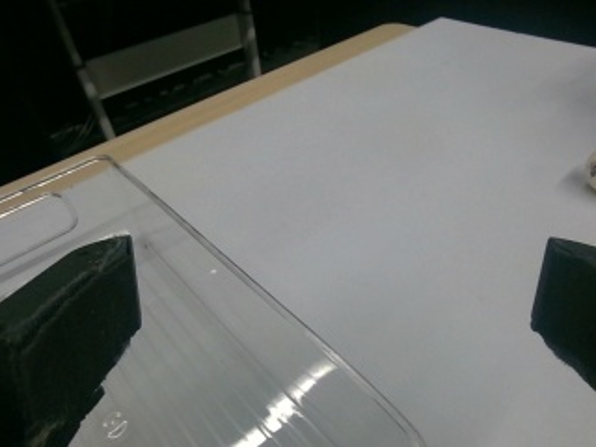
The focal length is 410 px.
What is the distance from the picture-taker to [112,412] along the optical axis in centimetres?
21.7

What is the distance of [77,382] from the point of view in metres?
0.063

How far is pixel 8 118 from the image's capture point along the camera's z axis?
4.170 ft

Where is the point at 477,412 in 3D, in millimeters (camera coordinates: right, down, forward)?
(91, 96, 203)

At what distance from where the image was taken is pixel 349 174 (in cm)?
36.6

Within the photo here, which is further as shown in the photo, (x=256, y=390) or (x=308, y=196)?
(x=308, y=196)

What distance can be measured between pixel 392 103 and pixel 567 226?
0.781 ft

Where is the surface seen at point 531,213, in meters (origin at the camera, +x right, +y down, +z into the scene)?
(0.179, -0.008, 0.307)

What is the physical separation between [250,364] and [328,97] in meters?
0.351

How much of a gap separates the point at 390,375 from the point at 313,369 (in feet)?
0.139

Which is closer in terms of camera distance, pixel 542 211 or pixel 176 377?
pixel 176 377

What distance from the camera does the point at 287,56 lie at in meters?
2.292

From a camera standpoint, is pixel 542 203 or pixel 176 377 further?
pixel 542 203

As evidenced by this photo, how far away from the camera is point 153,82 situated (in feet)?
6.852

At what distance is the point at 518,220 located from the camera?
0.303 metres

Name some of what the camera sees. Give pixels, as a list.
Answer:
- clear tray (213, 308)

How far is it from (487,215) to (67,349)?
1.013ft

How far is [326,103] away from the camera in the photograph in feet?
1.571
